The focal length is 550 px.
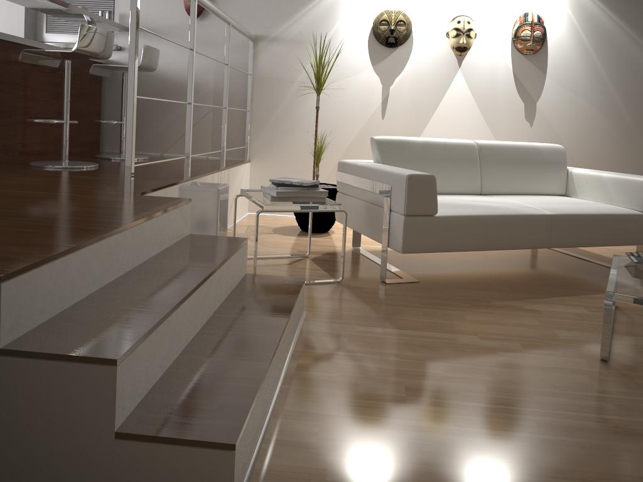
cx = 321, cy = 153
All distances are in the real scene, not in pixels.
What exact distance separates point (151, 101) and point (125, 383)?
378cm

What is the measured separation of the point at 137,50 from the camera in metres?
2.32

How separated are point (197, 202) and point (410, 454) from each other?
149 cm

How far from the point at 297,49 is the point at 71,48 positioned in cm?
194

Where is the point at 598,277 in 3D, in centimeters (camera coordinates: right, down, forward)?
(158, 71, 314)

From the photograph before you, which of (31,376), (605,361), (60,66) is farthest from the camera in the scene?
(60,66)

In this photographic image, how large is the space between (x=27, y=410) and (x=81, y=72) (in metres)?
3.59

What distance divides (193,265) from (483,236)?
1578 millimetres

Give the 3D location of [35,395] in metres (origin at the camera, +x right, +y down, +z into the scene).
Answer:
(-0.59, 0.50, 1.13)

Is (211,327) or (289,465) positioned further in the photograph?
(211,327)

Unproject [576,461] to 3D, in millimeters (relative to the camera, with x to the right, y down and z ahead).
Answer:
(628, 760, 1353)

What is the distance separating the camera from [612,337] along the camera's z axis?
2.20 metres

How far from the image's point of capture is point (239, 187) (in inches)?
169

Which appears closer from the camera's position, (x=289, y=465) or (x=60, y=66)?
(x=289, y=465)

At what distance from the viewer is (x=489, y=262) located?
337cm

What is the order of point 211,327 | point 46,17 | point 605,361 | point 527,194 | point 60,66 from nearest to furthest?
point 211,327 < point 605,361 < point 527,194 < point 60,66 < point 46,17

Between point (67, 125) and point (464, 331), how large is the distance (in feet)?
8.50

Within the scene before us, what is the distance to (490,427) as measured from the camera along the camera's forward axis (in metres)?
1.49

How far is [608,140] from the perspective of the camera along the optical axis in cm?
436

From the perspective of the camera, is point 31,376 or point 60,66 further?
point 60,66

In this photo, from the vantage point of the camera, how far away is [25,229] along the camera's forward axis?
1564 millimetres

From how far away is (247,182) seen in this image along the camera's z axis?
4.55 m

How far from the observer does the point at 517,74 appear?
4.40 m
